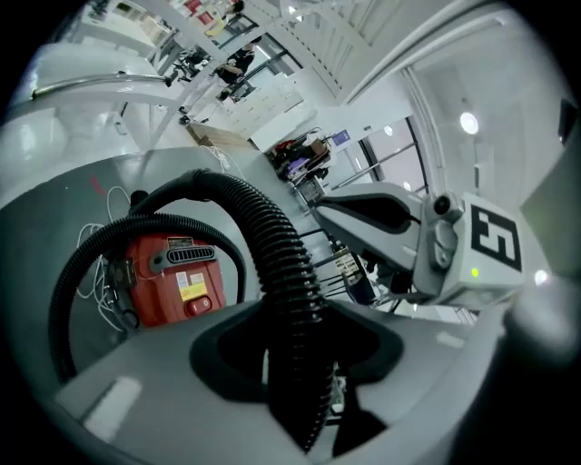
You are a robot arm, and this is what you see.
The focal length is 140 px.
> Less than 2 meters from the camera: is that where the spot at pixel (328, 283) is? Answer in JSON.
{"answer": false}
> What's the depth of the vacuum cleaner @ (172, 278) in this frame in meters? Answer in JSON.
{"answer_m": 0.21}
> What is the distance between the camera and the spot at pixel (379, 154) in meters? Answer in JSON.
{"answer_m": 3.64}
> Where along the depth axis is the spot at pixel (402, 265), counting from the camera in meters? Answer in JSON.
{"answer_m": 0.09}
